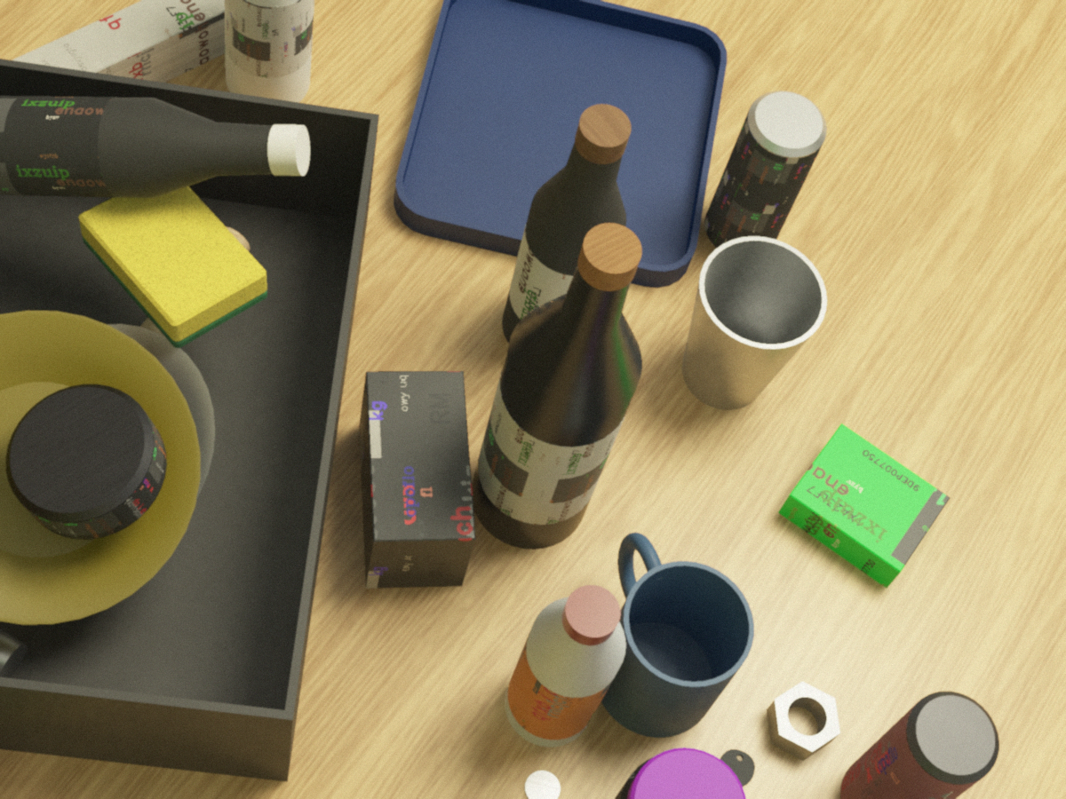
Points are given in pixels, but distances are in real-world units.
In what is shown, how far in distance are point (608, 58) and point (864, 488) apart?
38.9 cm

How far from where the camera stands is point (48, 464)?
3.311 feet

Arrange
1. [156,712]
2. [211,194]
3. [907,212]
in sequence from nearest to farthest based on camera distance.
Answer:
1. [156,712]
2. [211,194]
3. [907,212]

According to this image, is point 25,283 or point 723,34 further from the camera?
point 723,34

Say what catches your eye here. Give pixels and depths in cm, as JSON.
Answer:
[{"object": "can", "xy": [86, 462], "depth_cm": 100.8}, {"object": "coin", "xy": [542, 786], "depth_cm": 108.3}]

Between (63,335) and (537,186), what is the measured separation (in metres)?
0.376

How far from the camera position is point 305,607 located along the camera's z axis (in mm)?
989

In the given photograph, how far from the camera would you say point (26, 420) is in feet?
3.355

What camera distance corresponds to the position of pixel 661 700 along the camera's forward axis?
3.446 ft

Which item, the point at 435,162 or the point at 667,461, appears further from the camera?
the point at 435,162

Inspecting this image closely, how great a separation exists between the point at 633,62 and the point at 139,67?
0.361 meters

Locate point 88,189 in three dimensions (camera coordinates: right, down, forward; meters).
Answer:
(-0.266, -0.126, 1.082)

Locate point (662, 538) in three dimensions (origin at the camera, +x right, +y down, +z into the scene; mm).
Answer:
(84, 90, 1172)

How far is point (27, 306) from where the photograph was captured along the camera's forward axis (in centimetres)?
118.0

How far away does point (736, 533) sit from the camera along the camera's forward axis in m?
1.181

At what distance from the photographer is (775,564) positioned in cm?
117.5

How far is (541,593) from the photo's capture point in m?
1.142

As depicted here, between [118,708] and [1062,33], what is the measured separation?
0.909m
